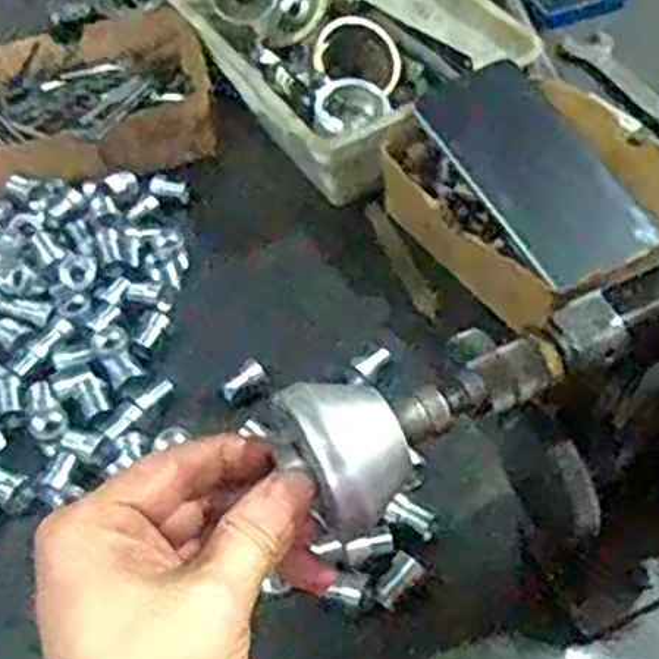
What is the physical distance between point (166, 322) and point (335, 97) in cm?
19.1

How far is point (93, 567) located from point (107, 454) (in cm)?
24.3

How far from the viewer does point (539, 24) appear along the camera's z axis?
29.56 inches

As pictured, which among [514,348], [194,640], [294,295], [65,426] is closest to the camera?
[194,640]

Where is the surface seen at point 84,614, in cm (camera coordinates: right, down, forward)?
(-6.7, 7.8, 26.3)

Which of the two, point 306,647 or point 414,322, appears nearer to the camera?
point 306,647

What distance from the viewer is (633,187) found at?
0.584 meters

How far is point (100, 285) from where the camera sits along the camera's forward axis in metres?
0.589

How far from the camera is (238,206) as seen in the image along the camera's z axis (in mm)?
644

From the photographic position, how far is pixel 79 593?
0.266 m

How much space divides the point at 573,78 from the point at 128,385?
403mm

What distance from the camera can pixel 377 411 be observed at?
1.023 ft

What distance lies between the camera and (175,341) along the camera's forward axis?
1.835 feet

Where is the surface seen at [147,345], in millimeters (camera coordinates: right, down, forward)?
(-105, 9, 557)

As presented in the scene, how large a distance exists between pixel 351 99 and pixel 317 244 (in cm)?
10.3

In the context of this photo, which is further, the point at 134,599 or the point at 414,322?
the point at 414,322

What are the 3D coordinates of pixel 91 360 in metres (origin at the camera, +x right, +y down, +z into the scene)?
(-0.135, 0.018, 0.550)

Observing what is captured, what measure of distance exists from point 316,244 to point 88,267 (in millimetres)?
141

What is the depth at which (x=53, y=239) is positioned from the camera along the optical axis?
1.977ft

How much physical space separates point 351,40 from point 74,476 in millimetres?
351

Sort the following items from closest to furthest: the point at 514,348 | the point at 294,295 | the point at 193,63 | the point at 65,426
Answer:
1. the point at 514,348
2. the point at 65,426
3. the point at 294,295
4. the point at 193,63

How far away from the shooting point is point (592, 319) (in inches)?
13.30

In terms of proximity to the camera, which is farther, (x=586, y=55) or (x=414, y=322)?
(x=586, y=55)
